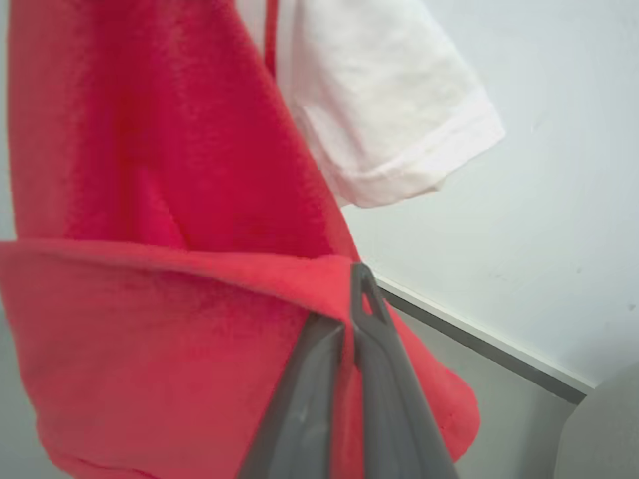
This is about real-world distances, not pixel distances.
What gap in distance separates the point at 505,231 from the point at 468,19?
1.078 feet

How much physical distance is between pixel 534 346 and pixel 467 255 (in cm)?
22.0

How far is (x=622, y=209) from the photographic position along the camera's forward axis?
40.0cm

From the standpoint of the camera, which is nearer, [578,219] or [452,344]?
[578,219]

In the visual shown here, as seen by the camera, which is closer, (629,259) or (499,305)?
(629,259)

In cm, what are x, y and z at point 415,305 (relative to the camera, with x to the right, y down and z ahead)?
(22.1, 15.2, 72.8)

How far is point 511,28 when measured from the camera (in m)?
0.430

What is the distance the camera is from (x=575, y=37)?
382 mm

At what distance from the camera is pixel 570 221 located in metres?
0.453

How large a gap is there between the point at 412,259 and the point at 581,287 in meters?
0.317

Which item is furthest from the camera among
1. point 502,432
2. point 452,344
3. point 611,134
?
point 452,344

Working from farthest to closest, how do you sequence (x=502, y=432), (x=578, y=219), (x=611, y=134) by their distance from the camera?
(x=502, y=432), (x=578, y=219), (x=611, y=134)

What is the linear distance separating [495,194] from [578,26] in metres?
0.241

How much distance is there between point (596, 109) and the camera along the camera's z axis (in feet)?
1.276

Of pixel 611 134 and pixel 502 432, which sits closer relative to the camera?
pixel 611 134

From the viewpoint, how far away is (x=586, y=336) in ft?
1.604

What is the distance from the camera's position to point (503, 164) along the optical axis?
0.497 metres

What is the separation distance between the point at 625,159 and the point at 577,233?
0.393ft

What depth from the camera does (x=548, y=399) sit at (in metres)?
0.563

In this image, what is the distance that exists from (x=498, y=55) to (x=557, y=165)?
181mm

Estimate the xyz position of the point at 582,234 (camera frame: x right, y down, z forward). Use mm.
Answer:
(398, -10, 446)

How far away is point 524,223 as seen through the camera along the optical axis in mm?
502

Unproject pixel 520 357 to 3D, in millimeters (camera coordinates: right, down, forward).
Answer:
(395, 232, 583)
